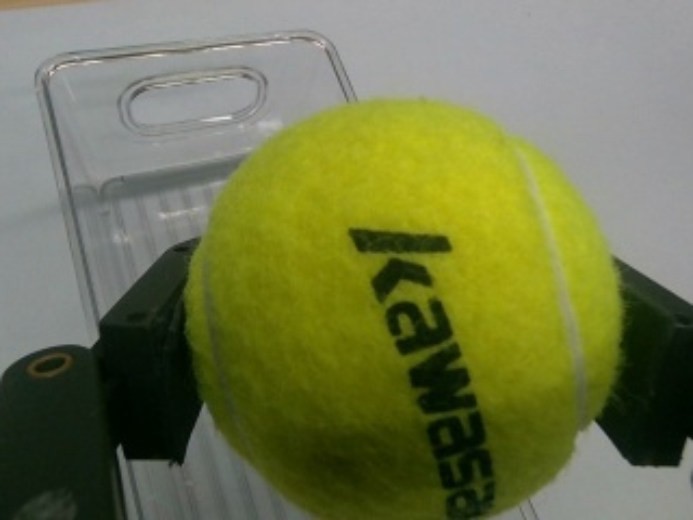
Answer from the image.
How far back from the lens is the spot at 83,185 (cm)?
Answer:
20.2
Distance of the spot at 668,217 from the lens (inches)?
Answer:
11.5
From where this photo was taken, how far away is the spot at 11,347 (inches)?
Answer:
7.2
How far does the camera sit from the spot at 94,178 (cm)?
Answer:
20.5
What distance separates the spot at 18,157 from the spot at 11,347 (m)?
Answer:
0.089
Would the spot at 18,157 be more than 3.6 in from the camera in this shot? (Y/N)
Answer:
Y.
